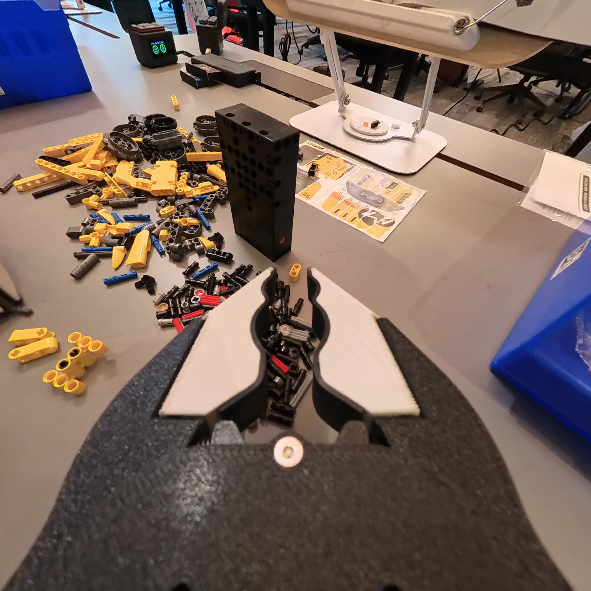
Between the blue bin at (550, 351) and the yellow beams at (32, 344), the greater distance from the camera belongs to the yellow beams.
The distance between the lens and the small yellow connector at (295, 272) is 21.7 centimeters.
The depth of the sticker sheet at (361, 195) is 30.4 centimeters.
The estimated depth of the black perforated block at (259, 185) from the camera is 17.9 centimeters.
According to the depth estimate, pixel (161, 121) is 32.7 centimeters from the camera.
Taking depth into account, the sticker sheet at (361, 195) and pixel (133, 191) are 26.1 centimeters apart.
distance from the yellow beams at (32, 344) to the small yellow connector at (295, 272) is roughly 18.9 centimeters
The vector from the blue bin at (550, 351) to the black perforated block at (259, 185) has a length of 20.4 centimeters.
